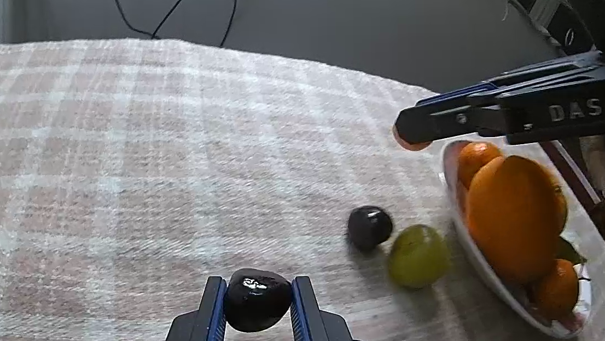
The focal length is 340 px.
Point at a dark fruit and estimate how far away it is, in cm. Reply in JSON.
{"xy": [370, 225], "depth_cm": 17.0}
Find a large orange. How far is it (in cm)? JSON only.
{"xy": [512, 217], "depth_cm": 14.4}
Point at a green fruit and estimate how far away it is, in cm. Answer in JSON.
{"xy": [418, 260], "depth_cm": 15.6}
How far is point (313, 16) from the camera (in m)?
0.551
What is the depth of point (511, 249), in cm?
14.7
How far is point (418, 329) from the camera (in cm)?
15.1
